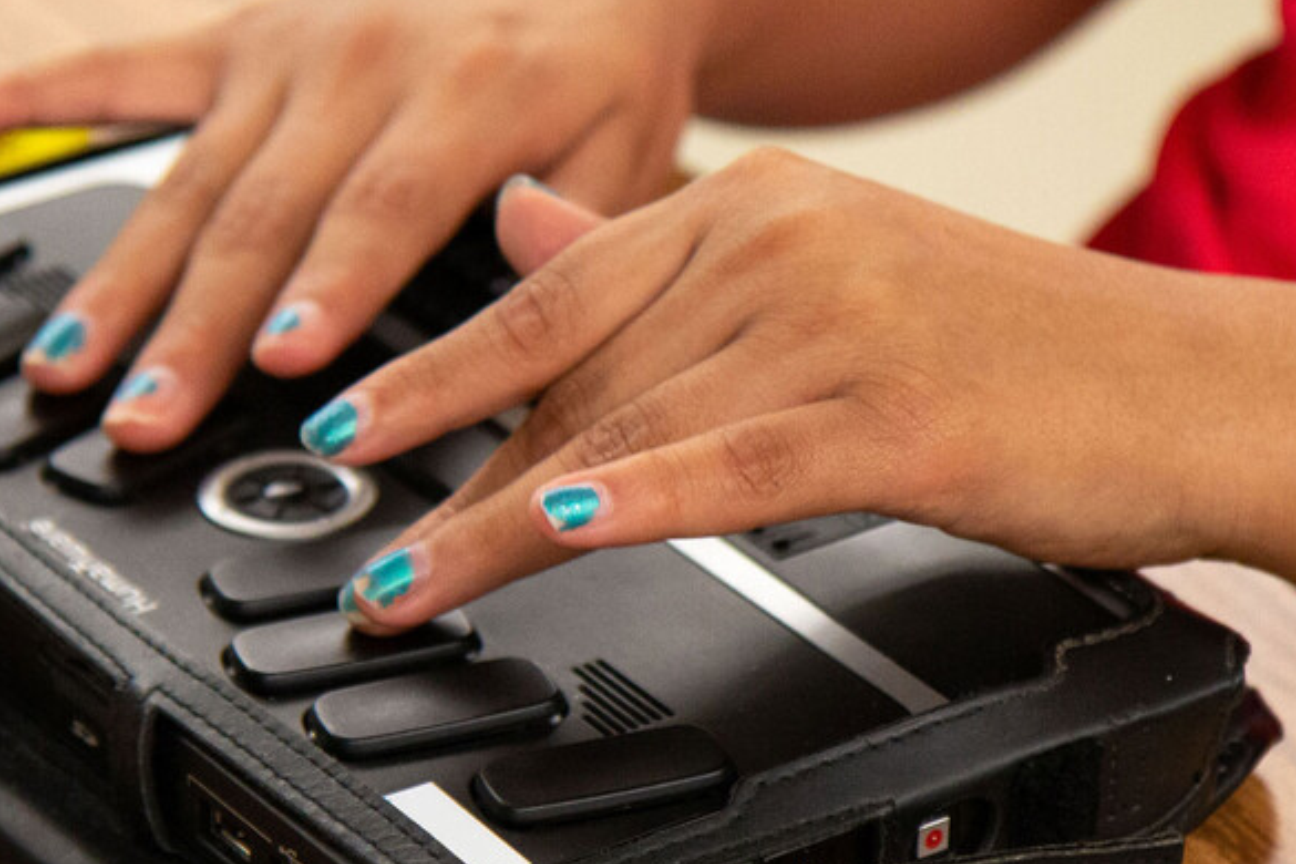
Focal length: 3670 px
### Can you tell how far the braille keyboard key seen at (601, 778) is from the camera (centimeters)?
Approximately 52.4 cm

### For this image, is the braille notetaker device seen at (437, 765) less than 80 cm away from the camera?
Yes

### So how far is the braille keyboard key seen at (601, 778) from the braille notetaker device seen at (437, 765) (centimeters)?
Approximately 2.5 cm

